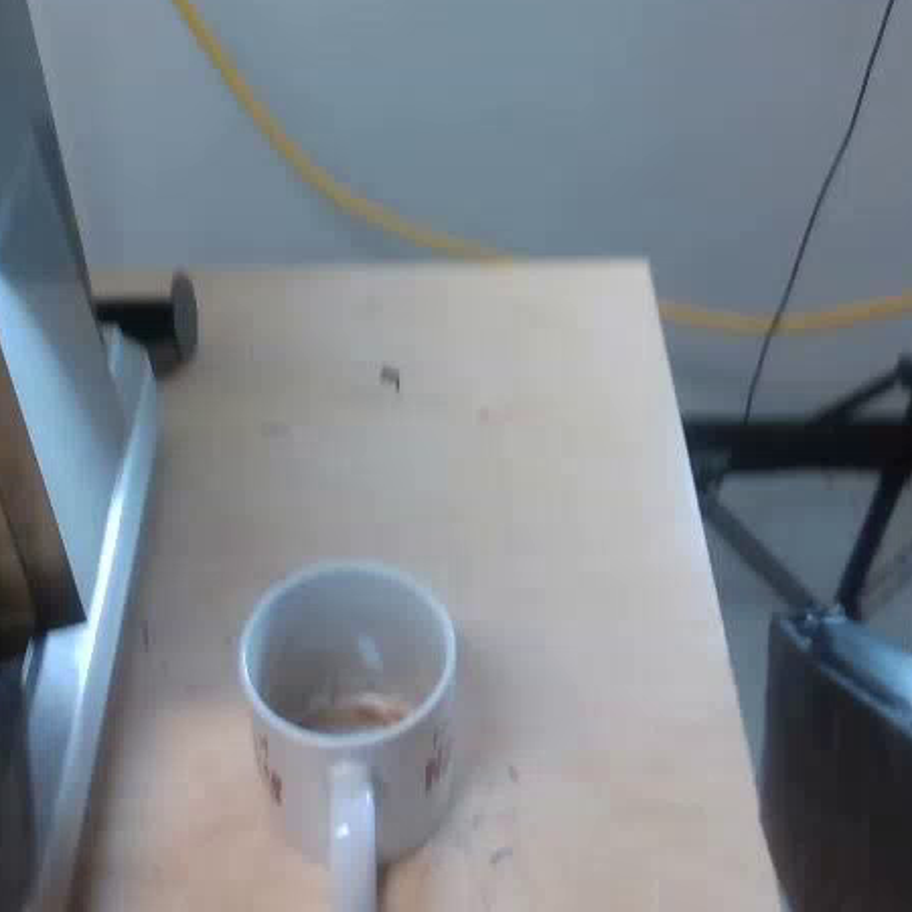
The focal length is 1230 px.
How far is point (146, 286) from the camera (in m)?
0.746
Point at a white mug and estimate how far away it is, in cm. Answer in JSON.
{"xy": [347, 647], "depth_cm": 52.1}
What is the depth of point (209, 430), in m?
0.684
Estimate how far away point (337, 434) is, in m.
0.678
